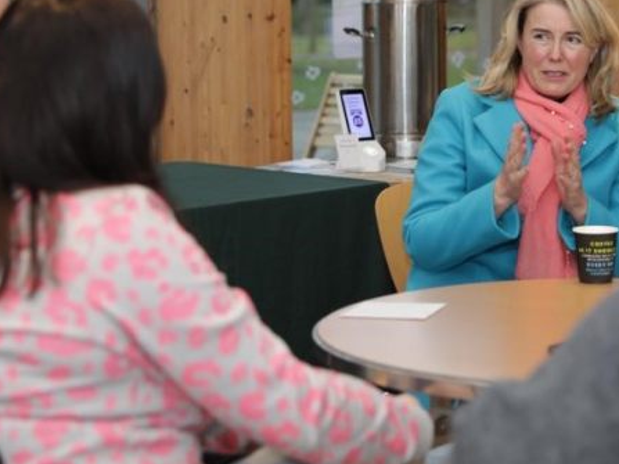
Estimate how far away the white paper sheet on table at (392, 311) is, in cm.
268.8
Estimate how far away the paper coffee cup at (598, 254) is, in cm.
290.6
